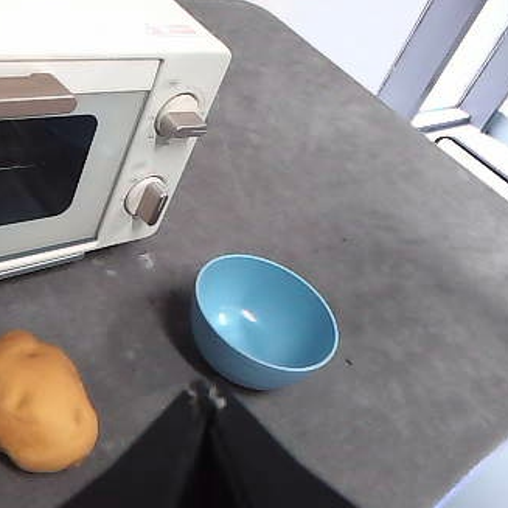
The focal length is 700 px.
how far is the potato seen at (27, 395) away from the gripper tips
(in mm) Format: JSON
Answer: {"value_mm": 305}
